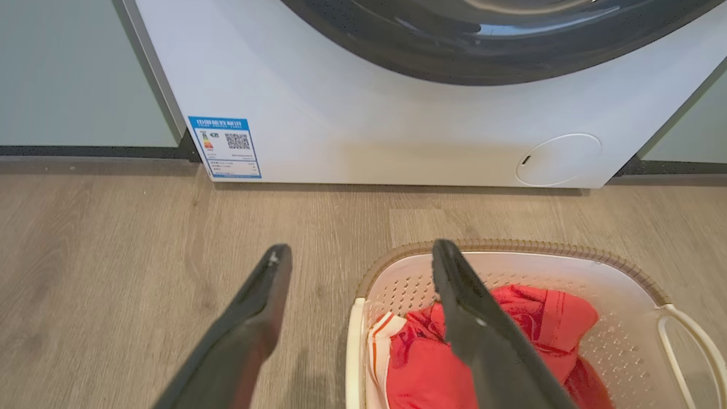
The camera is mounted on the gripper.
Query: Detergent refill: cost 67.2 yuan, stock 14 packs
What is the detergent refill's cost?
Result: 67.2 yuan
Query: Say whether the surface at (587, 183) sits closer to the lens than the washing machine located at (380, 138) does. Return a boolean.
Result: false
Query: Give the depth of the surface at (378, 277) relative to the camera.
Result: Estimated at 319 mm.
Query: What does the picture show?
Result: Two dark gripper fingers reach over a wood-look floor and a pale basket holding red fabric, in front of a white washing machine with a dark round door.
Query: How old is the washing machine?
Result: I can't tell its age from the photo.
Query: How far is the washing machine located at (380, 138) away from the surface at (608, 71)?
Result: approx 260 mm
Query: Work out how far the surface at (313, 194) is from the camera's viewpoint.
Result: Somewhere near 552 mm.
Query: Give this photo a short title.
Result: Laundry basket by the washer
